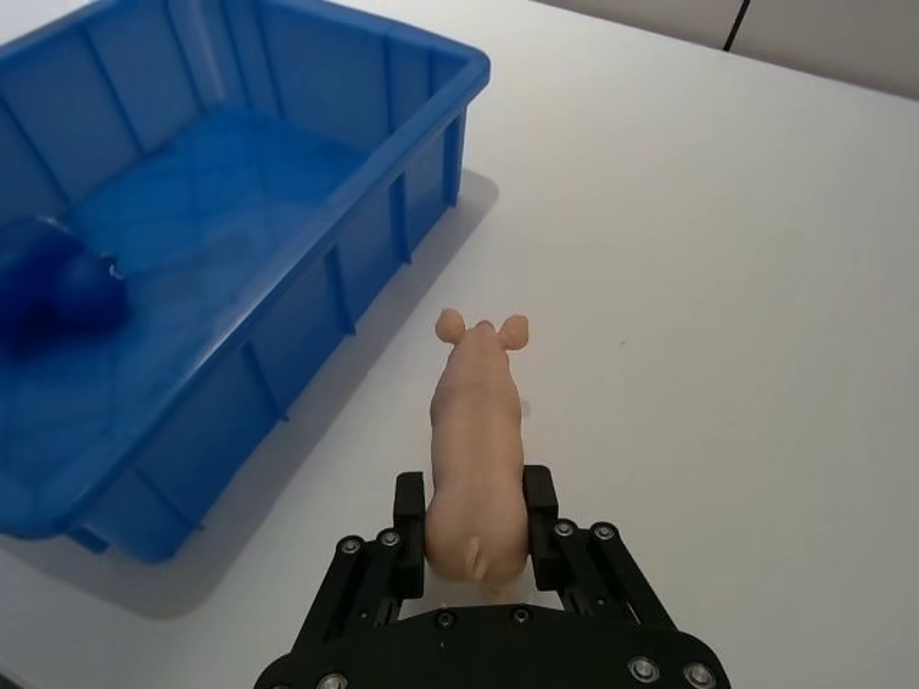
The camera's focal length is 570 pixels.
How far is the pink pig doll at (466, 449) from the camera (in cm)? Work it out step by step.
Real size: about 2.7 cm
Edge pixels: (432, 449), (523, 450)
Size in the image = sqrt((523 - 432)^2 + (450 - 449)^2) = 91 px
Distance from the camera = focal length * real size / size in the image = 570 * 2.7 / 91 = 16.9 cm
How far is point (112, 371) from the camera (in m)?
0.224
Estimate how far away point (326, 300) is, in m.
0.209
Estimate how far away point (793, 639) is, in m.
0.181
